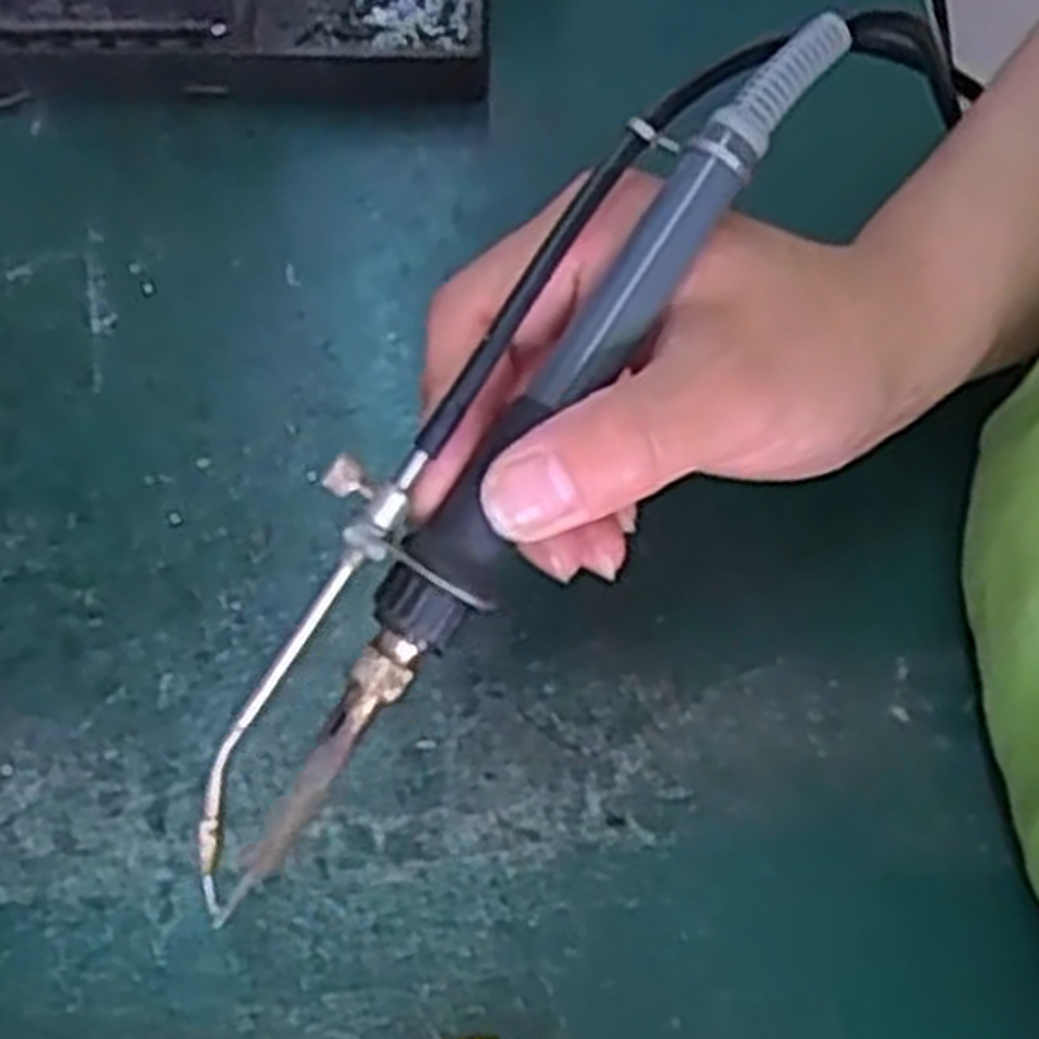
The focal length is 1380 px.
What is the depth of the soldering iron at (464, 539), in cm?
27.6
